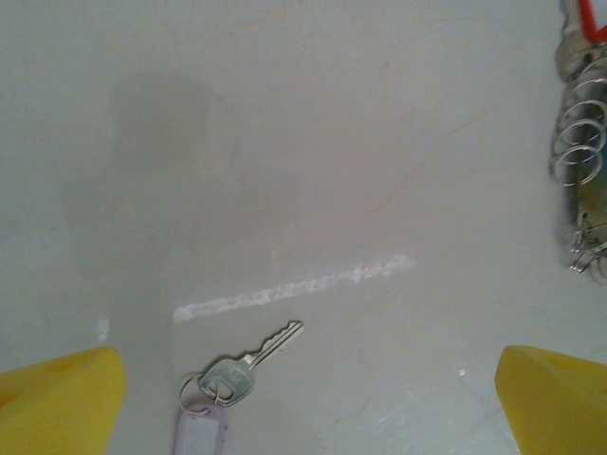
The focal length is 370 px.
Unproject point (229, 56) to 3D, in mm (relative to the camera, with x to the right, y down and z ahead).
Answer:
(-26, -61, 132)

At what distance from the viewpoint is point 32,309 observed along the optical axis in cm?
13.3

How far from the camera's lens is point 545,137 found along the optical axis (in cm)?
19.3

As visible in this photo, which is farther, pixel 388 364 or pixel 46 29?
pixel 388 364

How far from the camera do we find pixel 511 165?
191 millimetres

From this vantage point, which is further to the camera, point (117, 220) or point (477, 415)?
point (477, 415)

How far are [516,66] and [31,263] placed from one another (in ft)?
0.721

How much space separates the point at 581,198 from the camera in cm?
20.6

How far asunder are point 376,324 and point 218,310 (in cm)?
8.0

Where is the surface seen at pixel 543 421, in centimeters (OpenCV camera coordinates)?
(5.0, 4.0, 7.6)

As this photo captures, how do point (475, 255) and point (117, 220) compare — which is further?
point (475, 255)

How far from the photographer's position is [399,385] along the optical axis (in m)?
0.207

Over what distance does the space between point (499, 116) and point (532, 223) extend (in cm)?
6.8

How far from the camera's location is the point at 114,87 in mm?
123

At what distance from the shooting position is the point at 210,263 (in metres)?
0.151

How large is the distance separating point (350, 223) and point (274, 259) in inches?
1.48

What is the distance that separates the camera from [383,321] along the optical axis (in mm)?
190
